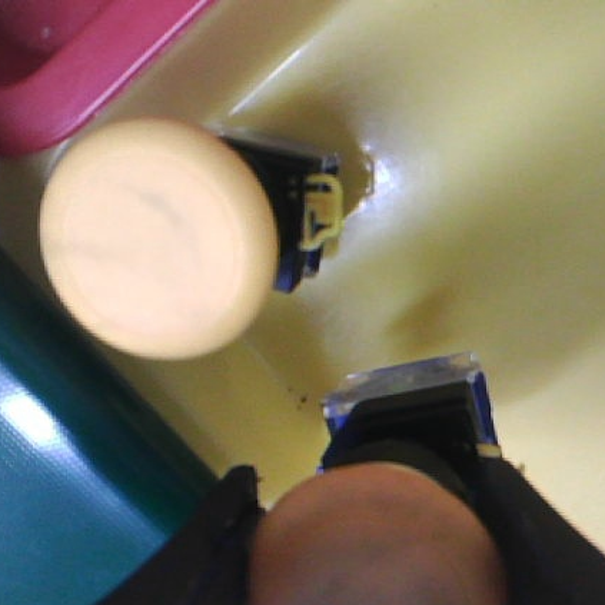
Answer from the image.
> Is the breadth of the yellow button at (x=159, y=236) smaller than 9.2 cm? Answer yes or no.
Yes.
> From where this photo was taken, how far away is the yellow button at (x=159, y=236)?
0.113 m.
